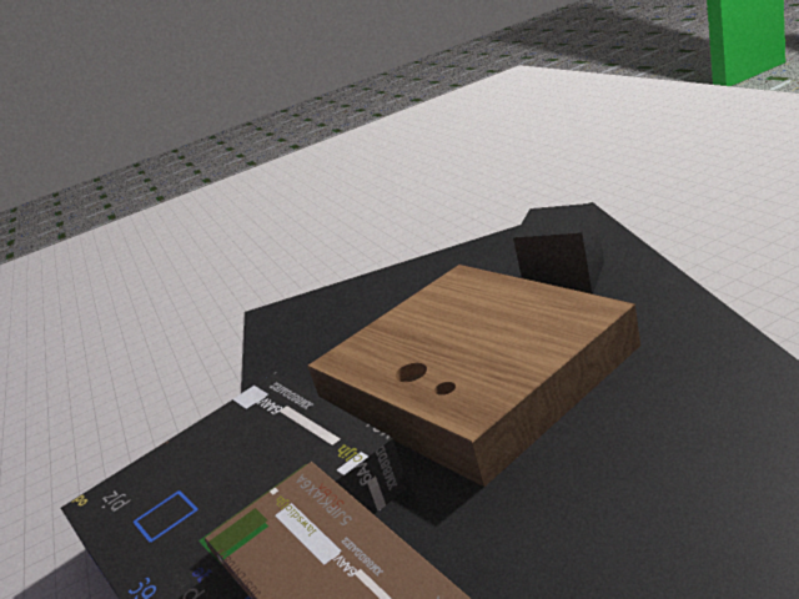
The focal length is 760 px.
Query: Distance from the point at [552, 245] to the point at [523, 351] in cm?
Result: ~10.1 cm
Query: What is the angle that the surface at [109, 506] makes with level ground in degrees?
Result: ~0 deg
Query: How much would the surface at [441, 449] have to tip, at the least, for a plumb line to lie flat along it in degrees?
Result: ~0 deg
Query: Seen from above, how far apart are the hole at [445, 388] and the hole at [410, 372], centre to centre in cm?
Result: ~2.7 cm
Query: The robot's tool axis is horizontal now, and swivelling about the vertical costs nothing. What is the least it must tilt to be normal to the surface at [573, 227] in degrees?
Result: ~88 deg
